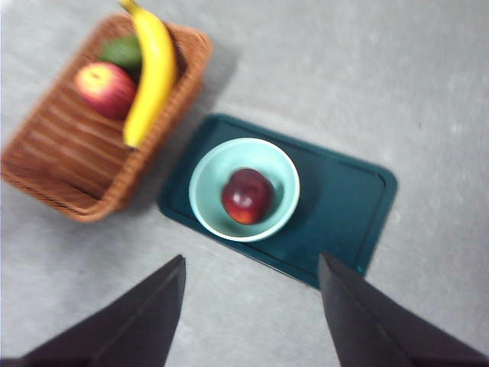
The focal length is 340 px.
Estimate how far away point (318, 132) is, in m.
0.455
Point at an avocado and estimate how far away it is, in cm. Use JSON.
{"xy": [122, 53], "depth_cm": 48.7}
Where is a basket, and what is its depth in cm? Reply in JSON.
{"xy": [69, 164], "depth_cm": 48.9}
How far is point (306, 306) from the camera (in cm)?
37.0
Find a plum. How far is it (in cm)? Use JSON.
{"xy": [247, 195], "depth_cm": 37.1}
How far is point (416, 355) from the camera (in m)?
0.066
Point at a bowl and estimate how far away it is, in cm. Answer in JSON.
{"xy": [205, 200], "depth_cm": 39.6}
